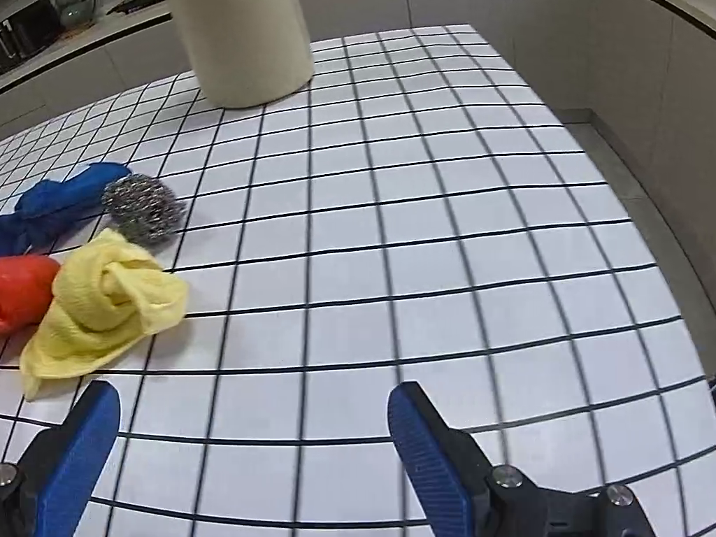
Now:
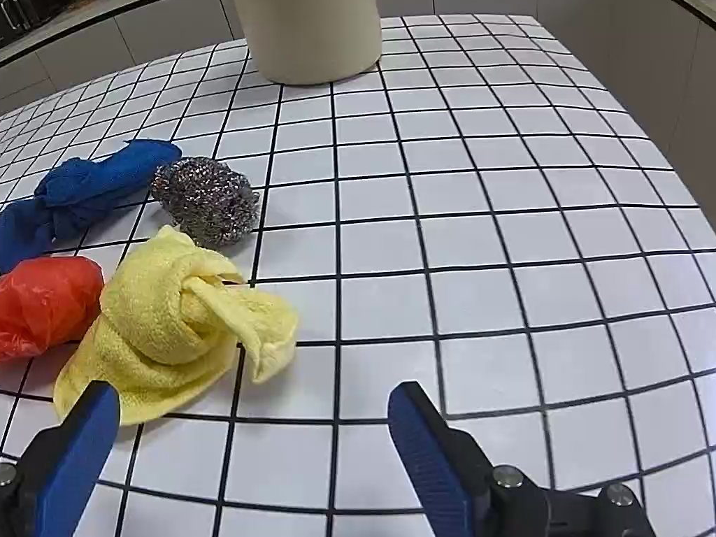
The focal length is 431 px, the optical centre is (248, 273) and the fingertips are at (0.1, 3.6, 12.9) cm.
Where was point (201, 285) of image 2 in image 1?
[117, 267]
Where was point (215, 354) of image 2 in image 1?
[132, 321]
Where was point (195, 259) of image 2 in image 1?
[114, 248]
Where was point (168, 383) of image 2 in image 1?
[98, 345]
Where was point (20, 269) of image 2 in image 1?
out of view
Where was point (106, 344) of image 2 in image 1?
[54, 316]
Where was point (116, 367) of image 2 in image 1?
[61, 333]
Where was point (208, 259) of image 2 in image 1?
[125, 248]
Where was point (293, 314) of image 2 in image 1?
[180, 285]
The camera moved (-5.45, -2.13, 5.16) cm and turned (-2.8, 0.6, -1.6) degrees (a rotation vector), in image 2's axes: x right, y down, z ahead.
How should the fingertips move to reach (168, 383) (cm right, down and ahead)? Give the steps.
Same point in image 1: (98, 345)
Lens distortion: too large to triangulate
Depth by eye: about 18.2 cm
Right of the camera: about -3.5 cm
Down from the camera: about 4.8 cm
Offset = (right, down, depth) - fingertips = (-3.5, 4.8, 18.2) - (0.1, 3.6, 12.9) = (-3.6, 1.2, 5.3) cm
Between the fingers? no
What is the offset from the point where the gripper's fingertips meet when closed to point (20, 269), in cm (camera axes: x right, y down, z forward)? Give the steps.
Same point in image 1: out of view, so can't triangulate
Depth by eye: about 19.7 cm
Right of the camera: about -11.6 cm
Down from the camera: about -0.2 cm
Offset = (right, down, depth) - fingertips = (-11.6, -0.2, 19.7) - (0.1, 3.6, 12.9) = (-11.7, -3.8, 6.8) cm
Between the fingers? no
